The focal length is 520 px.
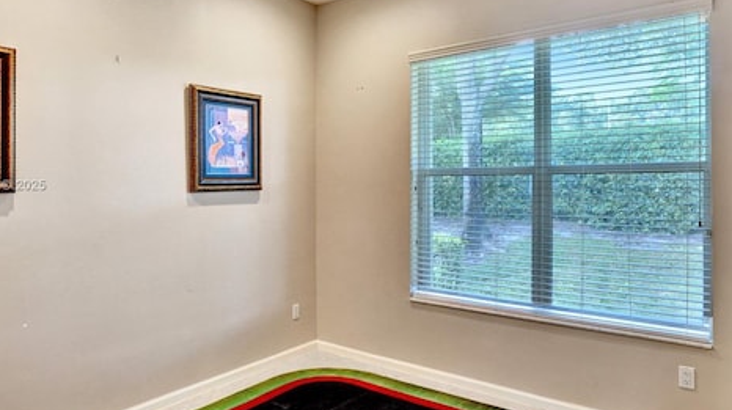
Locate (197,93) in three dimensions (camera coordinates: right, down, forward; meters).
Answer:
(-1.06, -0.70, 3.22)

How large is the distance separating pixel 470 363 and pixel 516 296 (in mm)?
557

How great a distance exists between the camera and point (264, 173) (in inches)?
148

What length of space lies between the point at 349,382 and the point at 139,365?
1.34 meters

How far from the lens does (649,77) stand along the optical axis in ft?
9.07

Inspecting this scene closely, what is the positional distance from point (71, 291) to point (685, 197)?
3.19 metres

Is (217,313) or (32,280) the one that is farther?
(217,313)

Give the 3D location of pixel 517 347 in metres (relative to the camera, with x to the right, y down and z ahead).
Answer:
(0.92, 0.87, 3.27)

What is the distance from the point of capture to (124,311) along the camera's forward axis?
9.62ft

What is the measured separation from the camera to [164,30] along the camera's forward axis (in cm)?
304

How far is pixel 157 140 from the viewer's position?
3.05 metres

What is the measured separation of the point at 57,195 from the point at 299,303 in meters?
2.00

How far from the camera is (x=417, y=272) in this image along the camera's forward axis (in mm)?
3715

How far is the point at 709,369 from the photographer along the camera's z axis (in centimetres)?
270

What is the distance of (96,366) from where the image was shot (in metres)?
2.81

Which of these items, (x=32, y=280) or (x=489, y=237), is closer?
(x=32, y=280)

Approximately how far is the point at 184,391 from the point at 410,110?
2347 millimetres

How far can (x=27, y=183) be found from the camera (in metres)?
2.48

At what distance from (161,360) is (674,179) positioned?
3021 mm

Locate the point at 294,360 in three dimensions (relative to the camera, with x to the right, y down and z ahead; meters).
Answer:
(-0.54, 1.15, 3.93)

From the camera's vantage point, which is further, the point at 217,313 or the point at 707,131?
the point at 217,313
